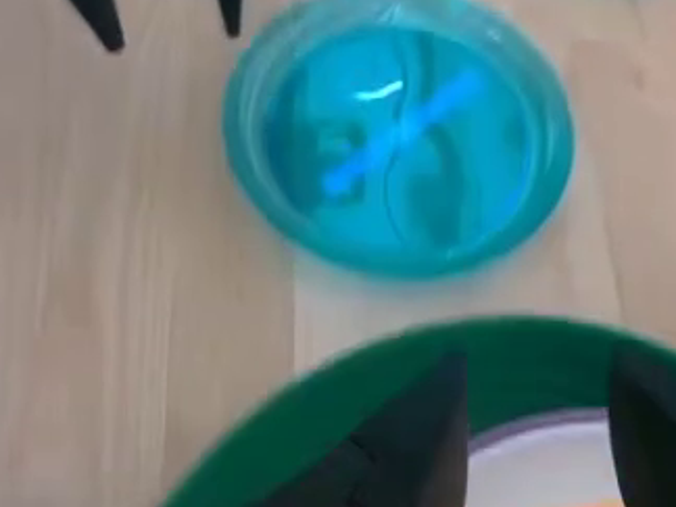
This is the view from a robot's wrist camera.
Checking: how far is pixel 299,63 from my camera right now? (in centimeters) 32.6 centimeters.
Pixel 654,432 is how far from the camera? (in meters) 0.078 meters.
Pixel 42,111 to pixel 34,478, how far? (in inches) 6.0 inches.
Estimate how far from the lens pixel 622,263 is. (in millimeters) 289 millimeters.
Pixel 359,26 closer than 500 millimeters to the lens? Yes.
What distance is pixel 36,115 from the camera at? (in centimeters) 31.7 centimeters.
